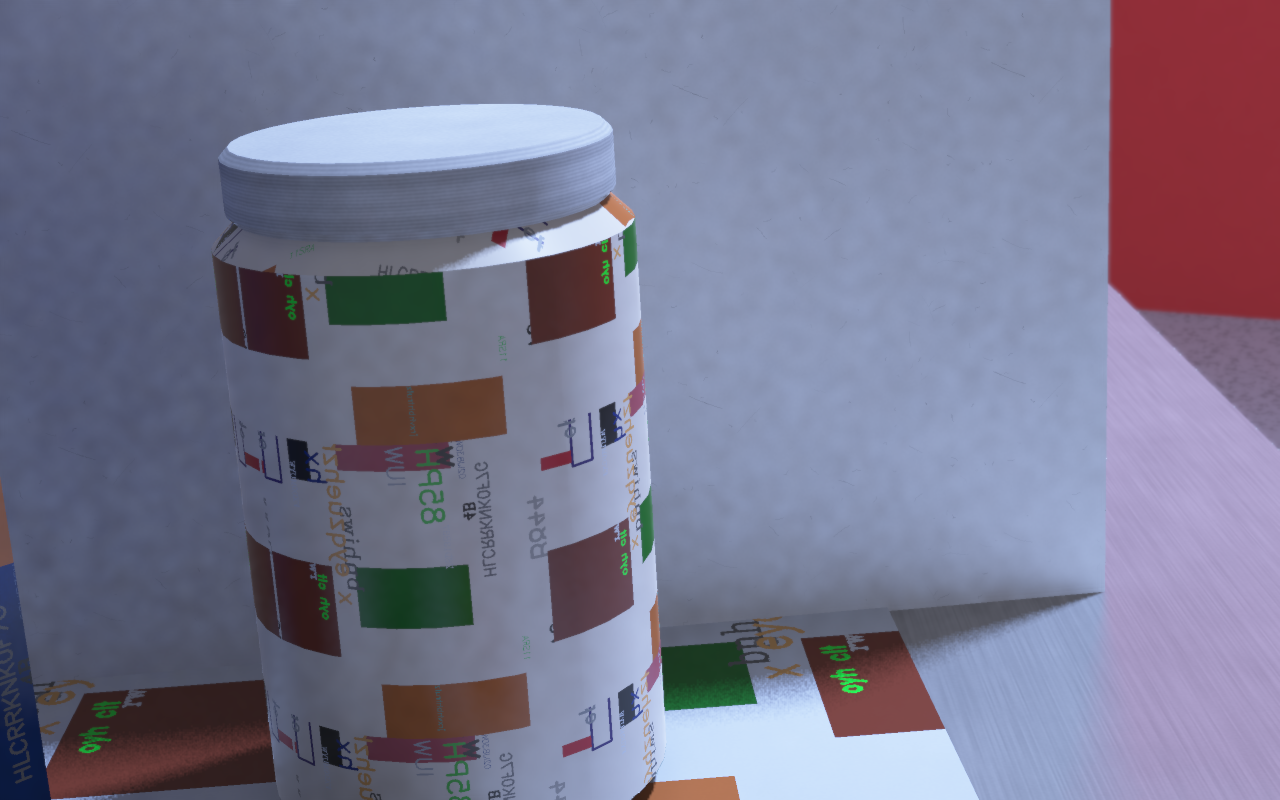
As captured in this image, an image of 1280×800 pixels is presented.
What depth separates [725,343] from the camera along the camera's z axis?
48.9cm

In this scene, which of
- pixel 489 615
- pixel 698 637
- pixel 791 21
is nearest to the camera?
pixel 489 615

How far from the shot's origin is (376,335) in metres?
0.360

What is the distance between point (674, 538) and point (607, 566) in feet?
0.372

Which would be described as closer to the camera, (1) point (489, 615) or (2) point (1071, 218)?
(1) point (489, 615)

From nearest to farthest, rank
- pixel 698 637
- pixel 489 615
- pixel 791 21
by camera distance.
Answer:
pixel 489 615 < pixel 791 21 < pixel 698 637

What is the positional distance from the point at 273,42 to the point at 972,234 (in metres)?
0.177

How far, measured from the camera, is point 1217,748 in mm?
429

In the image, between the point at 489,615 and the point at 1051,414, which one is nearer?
the point at 489,615

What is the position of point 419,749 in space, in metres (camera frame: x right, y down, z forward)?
(-0.043, 0.069, 0.384)

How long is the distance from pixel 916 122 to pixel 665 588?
0.443 ft

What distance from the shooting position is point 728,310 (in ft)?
1.598

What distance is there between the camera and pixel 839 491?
0.503 m

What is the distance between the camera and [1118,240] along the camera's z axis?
3375 millimetres

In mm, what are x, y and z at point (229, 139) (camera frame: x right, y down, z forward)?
(-98, -62, 465)

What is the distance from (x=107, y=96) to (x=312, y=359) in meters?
0.130

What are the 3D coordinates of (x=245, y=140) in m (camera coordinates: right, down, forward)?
(-0.080, -0.052, 0.394)

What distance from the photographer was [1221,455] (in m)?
0.619

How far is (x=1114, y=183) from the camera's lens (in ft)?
10.996

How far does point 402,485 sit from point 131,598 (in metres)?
0.155

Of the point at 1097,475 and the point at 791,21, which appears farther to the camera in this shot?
the point at 1097,475

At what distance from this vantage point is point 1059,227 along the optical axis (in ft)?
1.604

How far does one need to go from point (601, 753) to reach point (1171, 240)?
10.136ft
